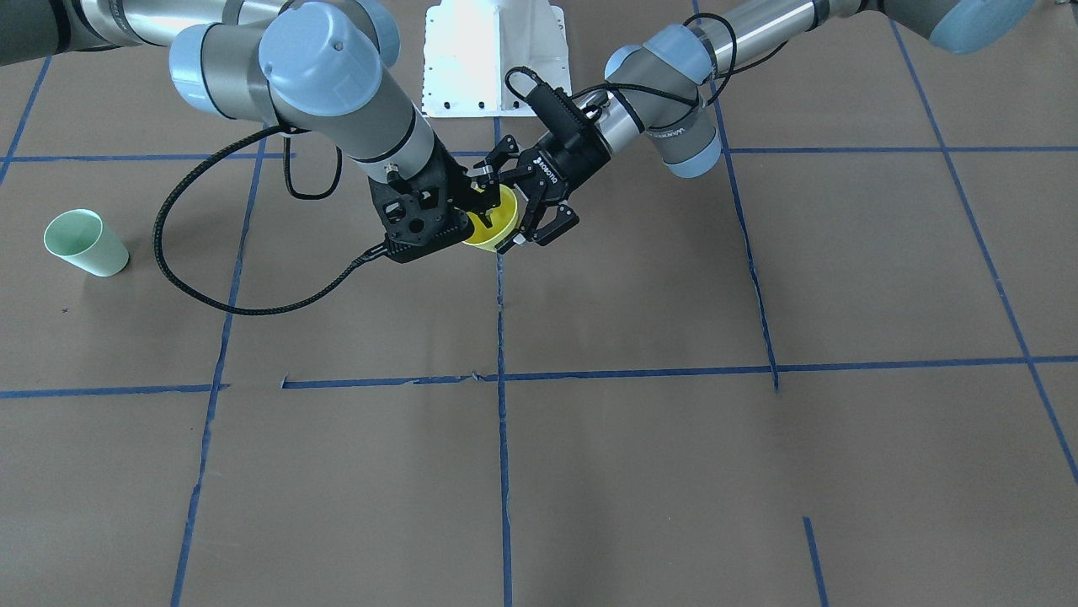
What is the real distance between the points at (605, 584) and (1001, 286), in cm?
78.9
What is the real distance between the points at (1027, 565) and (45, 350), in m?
1.363
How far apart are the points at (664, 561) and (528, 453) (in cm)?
22.2
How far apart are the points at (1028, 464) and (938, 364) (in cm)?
16.9
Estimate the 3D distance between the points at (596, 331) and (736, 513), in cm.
31.3
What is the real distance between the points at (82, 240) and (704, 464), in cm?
95.2
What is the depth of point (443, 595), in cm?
72.1
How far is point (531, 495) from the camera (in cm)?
77.2
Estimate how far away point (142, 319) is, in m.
0.848
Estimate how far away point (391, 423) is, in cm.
80.4
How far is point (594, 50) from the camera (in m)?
1.104
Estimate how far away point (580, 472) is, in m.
0.786
